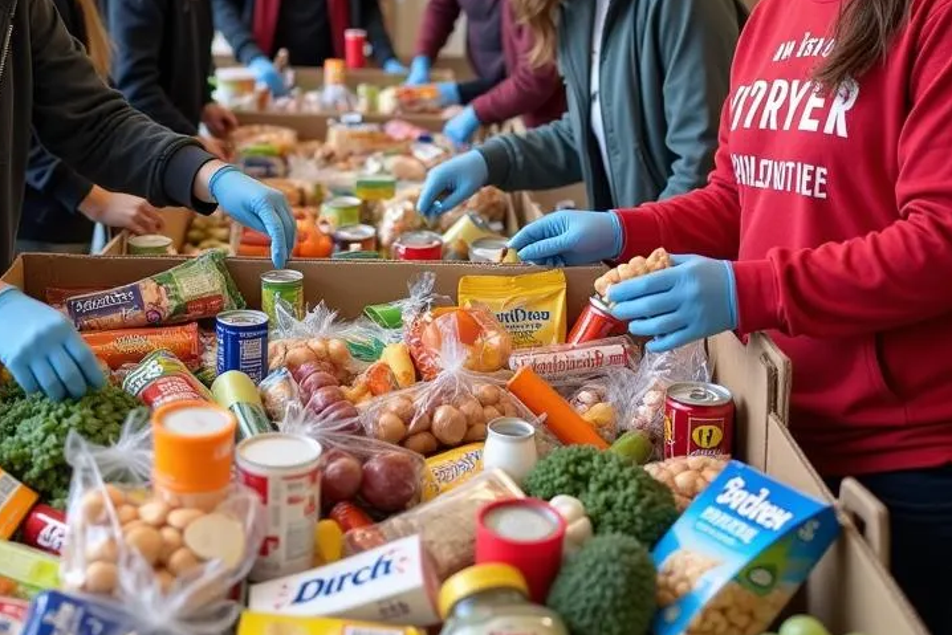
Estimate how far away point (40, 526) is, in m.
1.315
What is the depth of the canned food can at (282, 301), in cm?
192.5
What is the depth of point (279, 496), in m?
1.225
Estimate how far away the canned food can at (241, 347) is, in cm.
170.0
